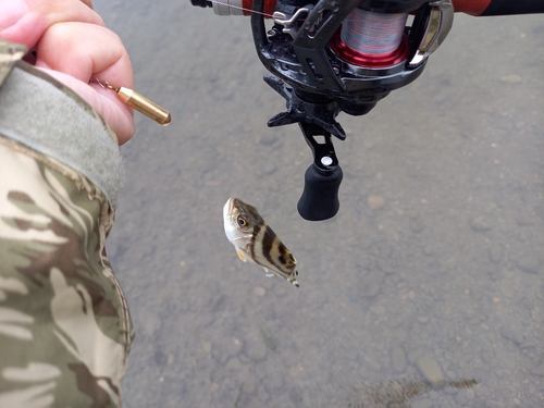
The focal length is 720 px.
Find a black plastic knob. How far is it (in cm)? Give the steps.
Pixel: (320, 194)
Edges: (312, 220), (336, 165)
Size in pixels = sqrt((336 - 312)^2 + (220 - 165)^2) = 60 px
True size ≈ 3.5 cm
Distance from the camera = focal length * true size / size in pixels = 720 * 3.5 / 60 = 42.0 cm
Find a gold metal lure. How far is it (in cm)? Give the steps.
Pixel: (138, 102)
Edges: (93, 78), (170, 120)
Size in pixels = sqrt((170 - 93)^2 + (120 - 78)^2) = 88 px
True size ≈ 4.3 cm
Distance from the camera = focal length * true size / size in pixels = 720 * 4.3 / 88 = 35.2 cm
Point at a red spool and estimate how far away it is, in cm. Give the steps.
Pixel: (370, 57)
Edges: (331, 48), (406, 57)
Size in pixels = sqrt((406 - 331)^2 + (57 - 48)^2) = 76 px
True size ≈ 3.9 cm
Distance from the camera = focal length * true size / size in pixels = 720 * 3.9 / 76 = 36.9 cm
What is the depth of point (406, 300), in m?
0.615
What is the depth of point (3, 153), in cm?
28.2
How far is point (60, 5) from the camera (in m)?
0.338
